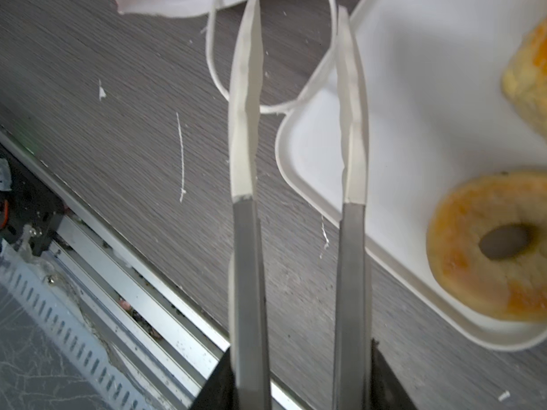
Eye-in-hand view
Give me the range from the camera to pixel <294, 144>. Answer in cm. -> 24.2
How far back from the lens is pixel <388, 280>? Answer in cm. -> 21.8
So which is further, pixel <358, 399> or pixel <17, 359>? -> pixel <17, 359>
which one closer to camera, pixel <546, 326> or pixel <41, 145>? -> pixel <546, 326>
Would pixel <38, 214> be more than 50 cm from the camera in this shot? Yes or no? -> No
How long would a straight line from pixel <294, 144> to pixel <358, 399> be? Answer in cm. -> 19.2
